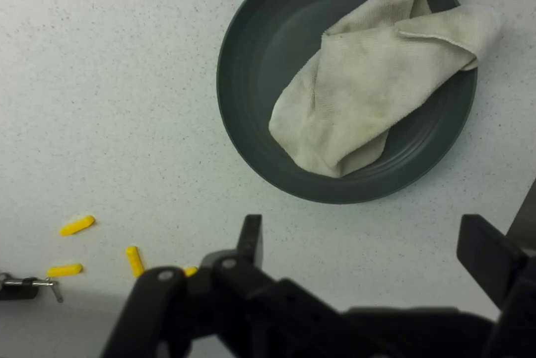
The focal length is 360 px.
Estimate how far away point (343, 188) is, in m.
0.424
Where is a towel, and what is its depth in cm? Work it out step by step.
Position in the image: (366, 89)
Edge pixels: (336, 22), (415, 109)
Size in pixels = √((415 - 336)² + (109 - 22)²) = 118 px
Actual size ≈ 11.5 cm
Depth = focal length · actual size / size in pixels = 360 · 11.5 / 118 = 35.1 cm
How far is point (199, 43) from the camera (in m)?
0.380
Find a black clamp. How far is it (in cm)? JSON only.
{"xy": [14, 285], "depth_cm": 56.1}
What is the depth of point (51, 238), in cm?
52.8
